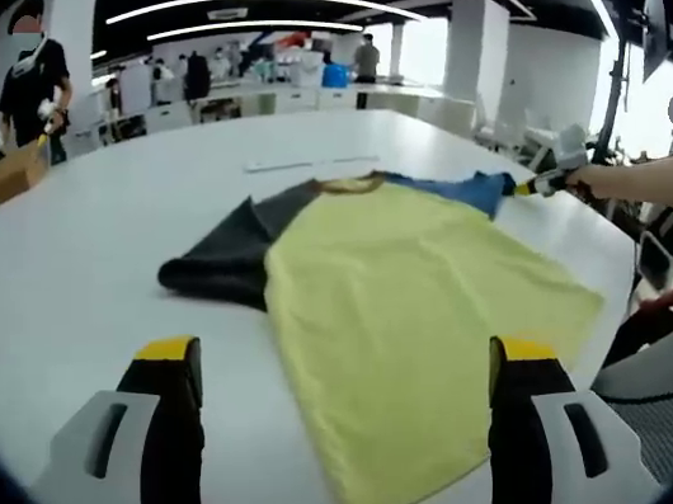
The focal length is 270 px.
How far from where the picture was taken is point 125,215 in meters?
0.346

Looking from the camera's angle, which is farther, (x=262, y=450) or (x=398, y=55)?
(x=398, y=55)

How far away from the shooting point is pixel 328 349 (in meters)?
0.204

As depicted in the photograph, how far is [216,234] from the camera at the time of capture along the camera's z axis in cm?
29.6

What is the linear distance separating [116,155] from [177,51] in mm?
6027

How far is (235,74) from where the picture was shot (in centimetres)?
468.3

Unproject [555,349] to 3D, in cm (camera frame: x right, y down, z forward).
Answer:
(21.1, 10.2, 18.5)

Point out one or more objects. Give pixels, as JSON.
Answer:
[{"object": "white table", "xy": [65, 257]}]

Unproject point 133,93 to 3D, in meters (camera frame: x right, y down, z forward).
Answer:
(-1.699, -1.249, 1.455)

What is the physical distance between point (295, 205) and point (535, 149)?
2.344 metres

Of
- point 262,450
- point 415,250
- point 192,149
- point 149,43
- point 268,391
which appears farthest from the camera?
point 149,43

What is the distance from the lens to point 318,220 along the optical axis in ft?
1.119

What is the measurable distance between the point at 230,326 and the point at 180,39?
22.360 feet

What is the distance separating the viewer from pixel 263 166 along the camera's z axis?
49.5cm

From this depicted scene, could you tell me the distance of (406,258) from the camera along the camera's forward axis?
0.951 ft

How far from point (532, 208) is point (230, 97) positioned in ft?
7.653

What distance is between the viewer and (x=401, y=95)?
2.594 meters
